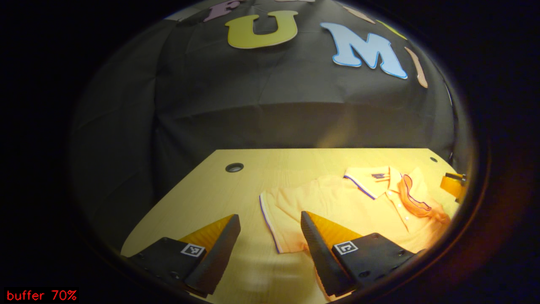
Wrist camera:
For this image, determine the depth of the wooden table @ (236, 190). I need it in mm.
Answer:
around 337 millimetres
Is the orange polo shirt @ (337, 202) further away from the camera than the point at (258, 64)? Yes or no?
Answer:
no
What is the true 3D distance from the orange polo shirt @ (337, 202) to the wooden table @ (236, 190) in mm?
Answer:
around 252 millimetres
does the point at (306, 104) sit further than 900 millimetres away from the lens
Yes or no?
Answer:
no
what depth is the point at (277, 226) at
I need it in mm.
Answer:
around 217 millimetres
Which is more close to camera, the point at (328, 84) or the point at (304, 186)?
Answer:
the point at (304, 186)
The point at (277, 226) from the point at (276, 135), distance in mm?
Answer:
around 398 millimetres
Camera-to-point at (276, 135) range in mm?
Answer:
around 535 millimetres
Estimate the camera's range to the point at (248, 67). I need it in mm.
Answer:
around 431 millimetres
